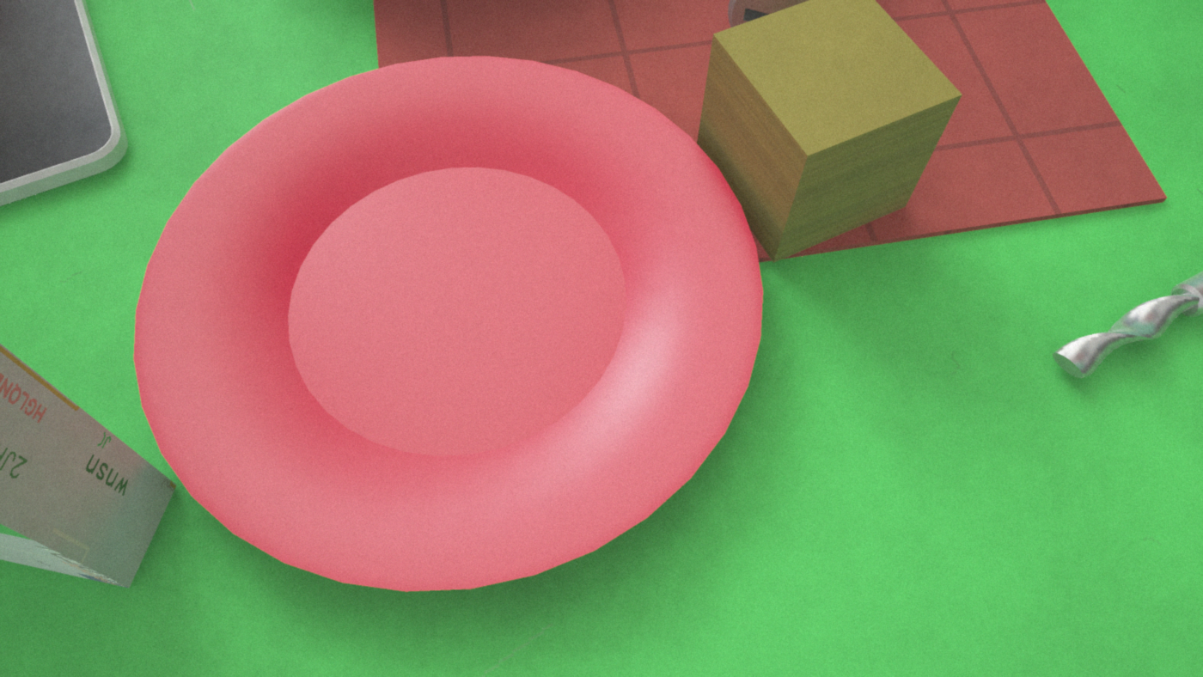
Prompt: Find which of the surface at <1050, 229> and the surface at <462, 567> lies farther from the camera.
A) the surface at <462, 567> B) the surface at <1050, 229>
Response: B

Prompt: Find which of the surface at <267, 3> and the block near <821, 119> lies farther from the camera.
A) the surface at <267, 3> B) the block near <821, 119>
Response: A

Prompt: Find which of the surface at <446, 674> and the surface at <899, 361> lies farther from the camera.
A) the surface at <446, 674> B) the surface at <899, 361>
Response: B

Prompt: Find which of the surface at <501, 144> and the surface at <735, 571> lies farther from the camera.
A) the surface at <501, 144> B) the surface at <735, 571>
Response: A

